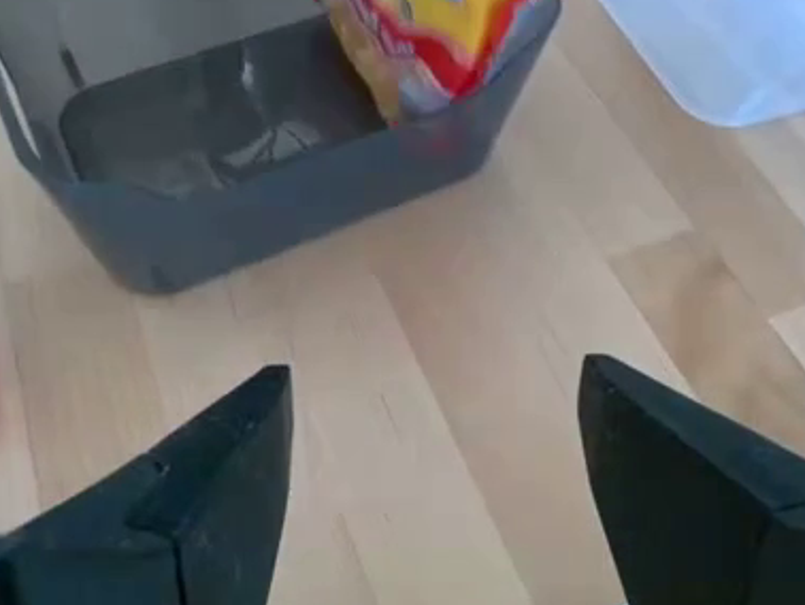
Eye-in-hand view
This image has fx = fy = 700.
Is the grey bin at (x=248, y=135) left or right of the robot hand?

Left

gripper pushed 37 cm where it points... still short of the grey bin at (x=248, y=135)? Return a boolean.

False

